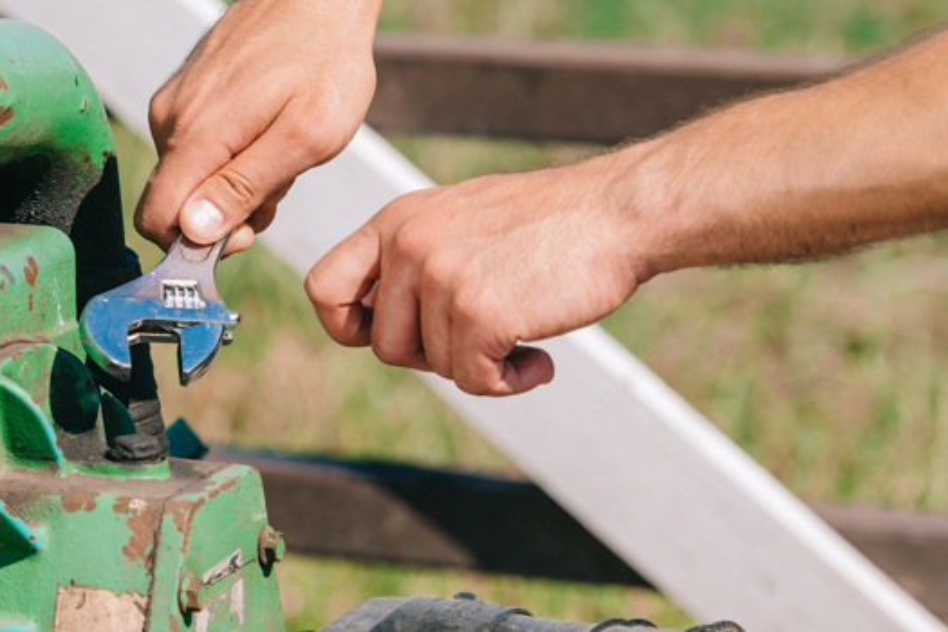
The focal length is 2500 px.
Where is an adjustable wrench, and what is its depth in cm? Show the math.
Position in the image: (165, 313)
Edges: (89, 343), (215, 291)
Size in pixels = √((215 - 89)² + (343 - 291)²) = 136 px
True size ≈ 4.7 cm
Distance from the camera = focal length · true size / size in pixels = 2500 · 4.7 / 136 = 86.4 cm
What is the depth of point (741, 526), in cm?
125.0
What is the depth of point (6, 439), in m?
0.837
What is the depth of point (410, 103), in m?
1.540
